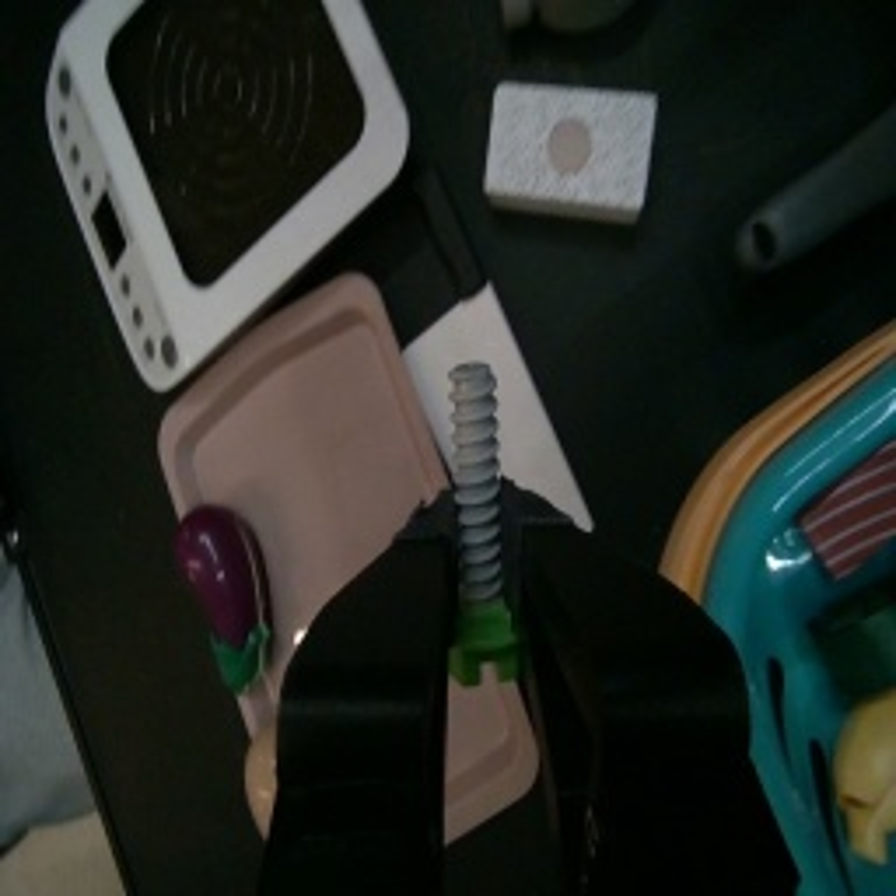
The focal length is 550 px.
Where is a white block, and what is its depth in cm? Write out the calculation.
Position in the image: (551, 152)
Endpoints: (492, 142), (649, 159)
Span in pixels = sqrt((649 - 492)^2 + (159 - 142)^2) = 158 px
Physical span ≈ 6.9 cm
Depth = focal length * physical span / span in pixels = 550 * 6.9 / 158 = 24.0 cm
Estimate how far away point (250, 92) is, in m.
0.27
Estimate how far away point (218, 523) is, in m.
0.29
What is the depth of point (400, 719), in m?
0.07
